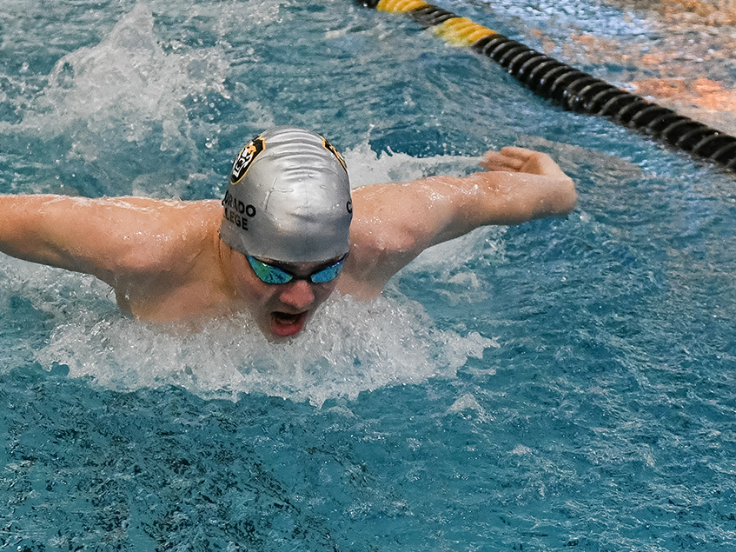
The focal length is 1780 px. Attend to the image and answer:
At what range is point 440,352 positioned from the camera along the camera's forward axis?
5898 millimetres

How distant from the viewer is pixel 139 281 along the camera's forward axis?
512 centimetres

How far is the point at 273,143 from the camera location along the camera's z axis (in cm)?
468

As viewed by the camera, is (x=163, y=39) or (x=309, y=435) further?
(x=163, y=39)

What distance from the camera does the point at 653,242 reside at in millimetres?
7288

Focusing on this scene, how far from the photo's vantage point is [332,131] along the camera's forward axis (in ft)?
28.4

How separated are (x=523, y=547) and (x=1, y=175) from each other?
376cm

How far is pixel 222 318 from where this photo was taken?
544cm

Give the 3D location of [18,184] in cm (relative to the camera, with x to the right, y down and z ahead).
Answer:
(-147, -38, 744)

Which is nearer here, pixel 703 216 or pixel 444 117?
pixel 703 216

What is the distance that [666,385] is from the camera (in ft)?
18.7

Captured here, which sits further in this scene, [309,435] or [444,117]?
[444,117]

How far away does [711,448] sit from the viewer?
522cm

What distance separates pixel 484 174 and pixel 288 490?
163 cm

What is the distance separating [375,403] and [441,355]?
18.6 inches

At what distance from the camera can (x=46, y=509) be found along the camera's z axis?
14.8 ft

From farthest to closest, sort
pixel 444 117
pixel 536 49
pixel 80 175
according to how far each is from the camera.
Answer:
pixel 536 49 → pixel 444 117 → pixel 80 175

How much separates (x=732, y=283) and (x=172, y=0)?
19.7 feet

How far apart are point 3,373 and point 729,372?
91.6 inches

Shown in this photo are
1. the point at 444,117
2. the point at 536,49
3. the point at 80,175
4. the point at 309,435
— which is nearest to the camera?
the point at 309,435

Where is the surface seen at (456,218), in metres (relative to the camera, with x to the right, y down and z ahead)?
(0.28, -0.18, 5.74)

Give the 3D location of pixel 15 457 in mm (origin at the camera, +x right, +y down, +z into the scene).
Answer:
(-962, 496, 4828)

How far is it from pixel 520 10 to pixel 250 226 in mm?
8834
